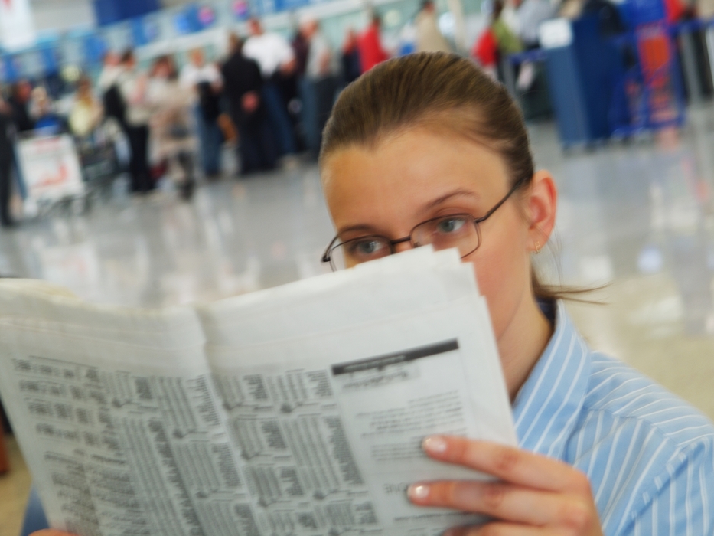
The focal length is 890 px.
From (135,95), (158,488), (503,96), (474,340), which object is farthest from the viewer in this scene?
(135,95)

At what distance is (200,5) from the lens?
18881 millimetres

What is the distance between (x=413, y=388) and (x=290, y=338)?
0.11 metres

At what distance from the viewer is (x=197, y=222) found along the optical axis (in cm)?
817

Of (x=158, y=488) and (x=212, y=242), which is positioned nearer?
(x=158, y=488)

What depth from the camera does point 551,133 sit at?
1023 cm

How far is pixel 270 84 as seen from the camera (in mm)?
12281

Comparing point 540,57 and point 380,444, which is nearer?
point 380,444

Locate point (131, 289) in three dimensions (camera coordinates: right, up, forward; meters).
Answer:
(-1.37, -0.13, 5.42)

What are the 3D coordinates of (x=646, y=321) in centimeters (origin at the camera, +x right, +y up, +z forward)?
(103, -19, 318)

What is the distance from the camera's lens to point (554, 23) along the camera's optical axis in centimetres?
779

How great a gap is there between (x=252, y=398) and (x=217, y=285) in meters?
4.35

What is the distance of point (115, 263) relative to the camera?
6.61 m

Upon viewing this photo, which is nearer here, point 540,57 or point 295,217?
point 295,217

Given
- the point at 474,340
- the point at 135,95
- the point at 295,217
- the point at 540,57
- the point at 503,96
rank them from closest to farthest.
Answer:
the point at 474,340 → the point at 503,96 → the point at 295,217 → the point at 540,57 → the point at 135,95

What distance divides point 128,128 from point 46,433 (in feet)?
36.4

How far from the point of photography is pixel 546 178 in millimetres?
1184

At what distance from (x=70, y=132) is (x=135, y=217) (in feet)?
12.3

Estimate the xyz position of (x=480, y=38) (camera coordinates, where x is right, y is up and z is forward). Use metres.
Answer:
(1.54, 2.86, 11.14)

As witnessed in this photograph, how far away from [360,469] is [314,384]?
8cm

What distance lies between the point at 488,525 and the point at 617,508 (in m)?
0.23

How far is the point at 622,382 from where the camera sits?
99cm

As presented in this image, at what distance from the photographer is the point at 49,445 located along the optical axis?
36.6 inches
